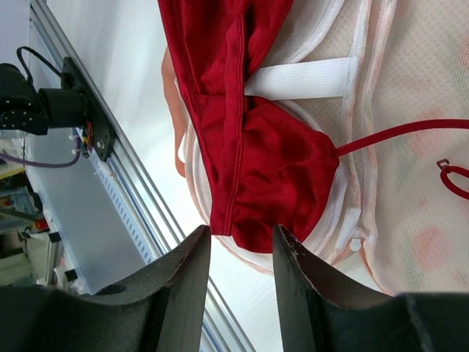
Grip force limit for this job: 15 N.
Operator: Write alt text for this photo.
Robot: Black gripper fingers hover near red fabric and pale mesh material on a white surface.
Operator: How far should I advance the hand so its fingertips are level with the point @ (x=442, y=163) in centimetres? Format: JSON
Robot: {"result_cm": 4}
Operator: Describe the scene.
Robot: A piece of red fabric with a red cord lies over pale mesh material with white trim and a white strap, on a white surface. Two black gripper fingers reach in from the bottom edge. On the left are a metal rail and a black device with cables.
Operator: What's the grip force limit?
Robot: 15 N
Operator: Should the TCP slide left or right to align with the point @ (x=442, y=163)? Format: JSON
Robot: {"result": "right"}
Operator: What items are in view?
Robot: Red fabric, red cord, pale mesh material, white strap, black gripper fingers, metal rail, cables
